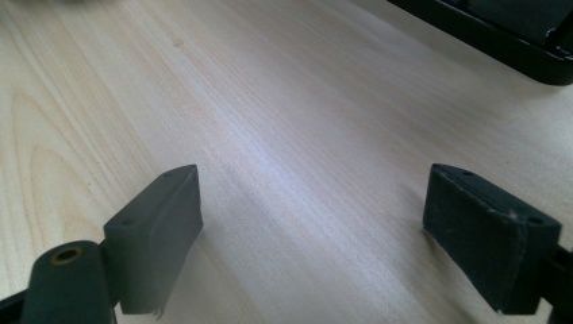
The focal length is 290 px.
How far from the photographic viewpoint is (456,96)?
12.8 centimetres

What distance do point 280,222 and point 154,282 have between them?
51 millimetres

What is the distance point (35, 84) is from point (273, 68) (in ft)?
0.40

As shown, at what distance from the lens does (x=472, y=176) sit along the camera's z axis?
76 mm

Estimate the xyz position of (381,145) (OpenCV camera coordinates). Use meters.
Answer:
(0.039, -0.007, 0.119)

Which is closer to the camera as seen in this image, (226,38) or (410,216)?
(410,216)

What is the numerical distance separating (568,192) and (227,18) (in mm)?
174

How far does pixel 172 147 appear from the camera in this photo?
0.407ft

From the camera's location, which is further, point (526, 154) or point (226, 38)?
point (226, 38)

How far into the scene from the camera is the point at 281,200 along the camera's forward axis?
11.0 centimetres

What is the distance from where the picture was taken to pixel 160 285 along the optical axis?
0.06 m

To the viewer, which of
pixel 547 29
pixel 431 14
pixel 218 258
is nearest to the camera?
pixel 218 258

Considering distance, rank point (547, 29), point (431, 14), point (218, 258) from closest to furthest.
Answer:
point (218, 258) < point (547, 29) < point (431, 14)

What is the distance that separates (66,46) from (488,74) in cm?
21.8

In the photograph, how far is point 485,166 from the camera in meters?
0.11

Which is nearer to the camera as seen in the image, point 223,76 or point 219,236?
point 219,236

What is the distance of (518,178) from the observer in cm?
10.8

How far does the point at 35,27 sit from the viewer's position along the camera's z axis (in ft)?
0.56

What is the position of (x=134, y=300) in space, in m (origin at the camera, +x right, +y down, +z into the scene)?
(-0.032, 0.029, 0.061)

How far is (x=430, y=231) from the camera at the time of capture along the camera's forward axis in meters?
0.10

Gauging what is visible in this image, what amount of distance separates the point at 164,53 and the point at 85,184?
0.254 feet

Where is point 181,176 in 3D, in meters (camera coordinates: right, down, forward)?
(-0.028, 0.004, 0.079)
